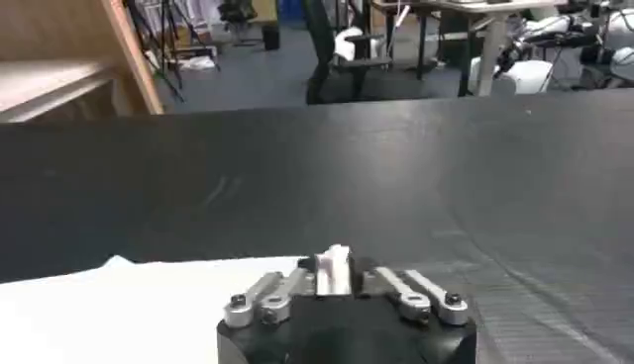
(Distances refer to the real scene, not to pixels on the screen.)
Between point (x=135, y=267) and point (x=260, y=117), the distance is 10 inches.
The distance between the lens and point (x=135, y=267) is 9 inches.
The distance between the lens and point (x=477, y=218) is 9 inches.
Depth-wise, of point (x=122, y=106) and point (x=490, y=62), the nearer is point (x=122, y=106).
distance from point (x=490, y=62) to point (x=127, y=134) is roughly 60 inches
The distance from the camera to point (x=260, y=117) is 16 inches.
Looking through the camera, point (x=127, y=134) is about 16 inches away.
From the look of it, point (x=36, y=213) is 11 inches from the camera.
